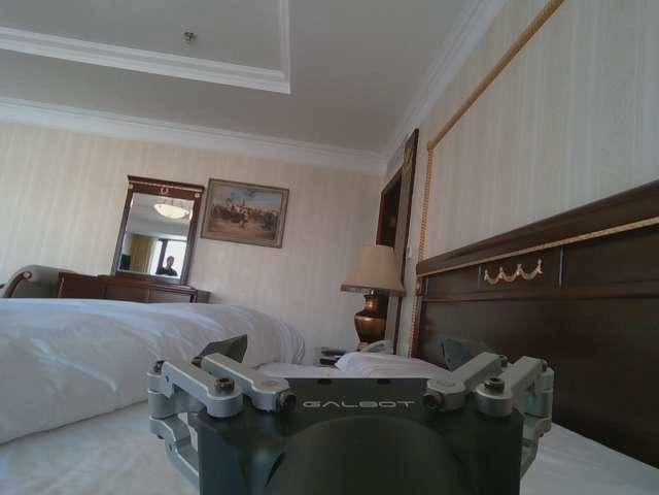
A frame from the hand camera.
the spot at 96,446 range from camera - 2 ft
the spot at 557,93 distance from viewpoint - 4 ft
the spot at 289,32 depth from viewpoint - 8 ft
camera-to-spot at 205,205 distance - 13 ft
